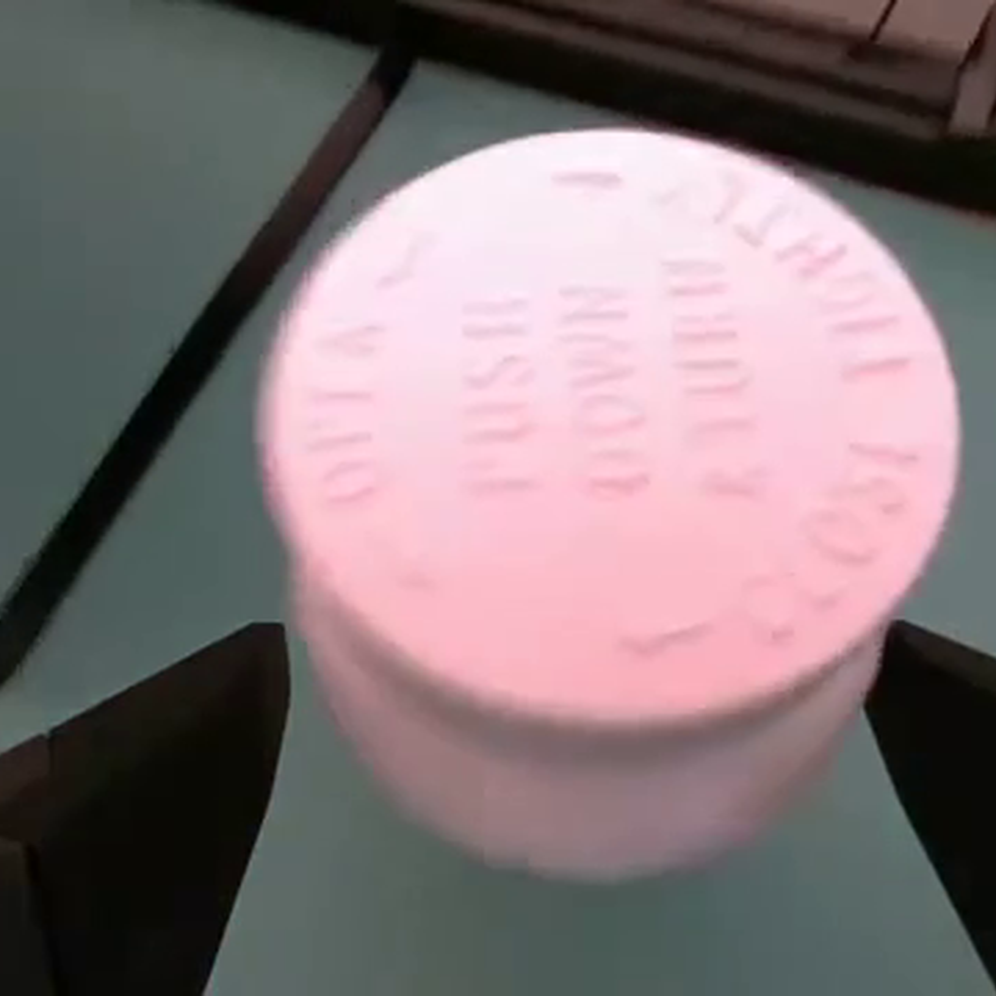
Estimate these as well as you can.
camera image wise should i go up or down to be aiming at the white cap at (x=610, y=499)
Answer:
up
